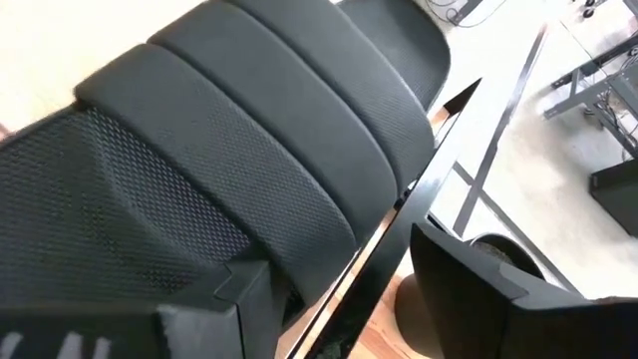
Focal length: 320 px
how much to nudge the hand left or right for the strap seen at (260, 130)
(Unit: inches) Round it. 1 in left
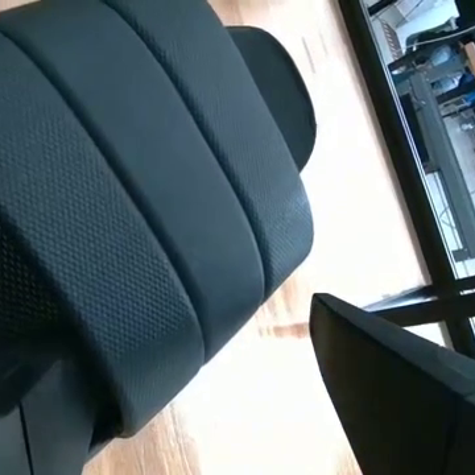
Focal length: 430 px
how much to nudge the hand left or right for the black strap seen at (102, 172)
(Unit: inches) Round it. 1 in left
